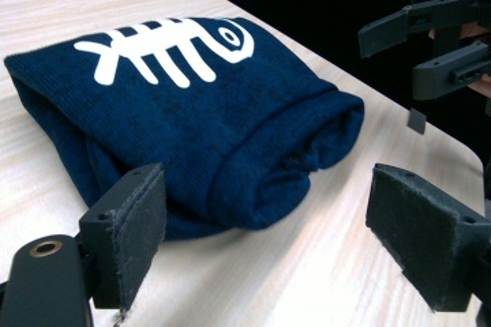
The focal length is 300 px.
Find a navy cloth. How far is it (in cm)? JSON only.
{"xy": [186, 93], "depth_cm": 18.6}
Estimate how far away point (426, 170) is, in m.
0.282
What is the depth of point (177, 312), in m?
0.140
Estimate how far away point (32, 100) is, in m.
0.166
